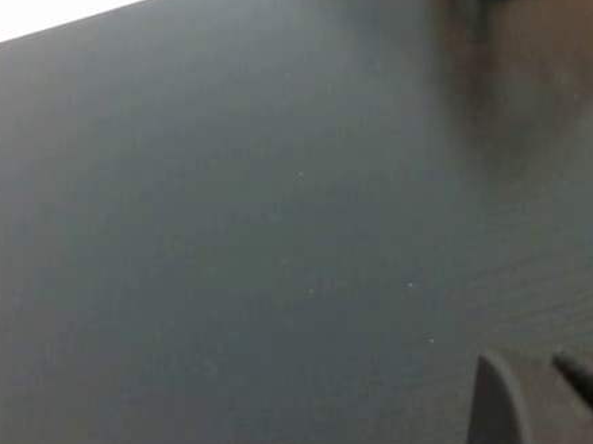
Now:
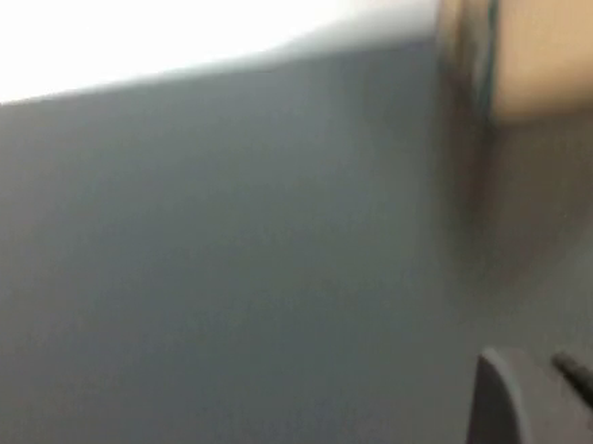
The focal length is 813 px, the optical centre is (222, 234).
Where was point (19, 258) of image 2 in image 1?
[21, 200]
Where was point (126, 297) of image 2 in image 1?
[130, 226]
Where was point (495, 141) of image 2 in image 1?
[493, 13]
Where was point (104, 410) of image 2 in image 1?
[120, 340]
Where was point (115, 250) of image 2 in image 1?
[115, 180]
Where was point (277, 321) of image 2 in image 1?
[283, 231]
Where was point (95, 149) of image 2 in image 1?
[84, 79]
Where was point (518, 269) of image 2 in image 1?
[525, 145]
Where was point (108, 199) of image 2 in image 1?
[103, 129]
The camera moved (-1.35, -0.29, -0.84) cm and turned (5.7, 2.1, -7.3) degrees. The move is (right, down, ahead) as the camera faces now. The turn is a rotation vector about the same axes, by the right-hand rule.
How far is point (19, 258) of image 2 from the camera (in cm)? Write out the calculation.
Match in image 1: (21, 200)
Lens distortion: small
Without the rotation = (21, 200) rotated by (-5.7, -2.1, 7.3) degrees = (-10, 253)
Parallax in x = -10 − 19 = -29 px
Pixels from centre = -10 − 222 = -232 px
Depth = (focal length × move right − pixels from centre × move ahead) ÷ parallax = (813 × (-1.35) − (-232) × (-0.84)) ÷ (-29) = (-1097.55 − 194.88) ÷ (-29) = -1292.43 ÷ (-29) = 44.6 cm
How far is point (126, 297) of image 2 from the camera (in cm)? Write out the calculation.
Match in image 1: (130, 226)
Lens distortion: small
Without the rotation = (130, 226) rotated by (-5.7, -2.1, 7.3) degrees = (96, 293)
Parallax in x = 96 − 126 = -30 px
Pixels from centre = 96 − 222 = -126 px
Depth = (focal length × move right − pixels from centre × move ahead) ÷ parallax = (813 × (-1.35) − (-126) × (-0.84)) ÷ (-30) = (-1097.55 − 105.84) ÷ (-30) = -1203.39 ÷ (-30) = 40.1 cm
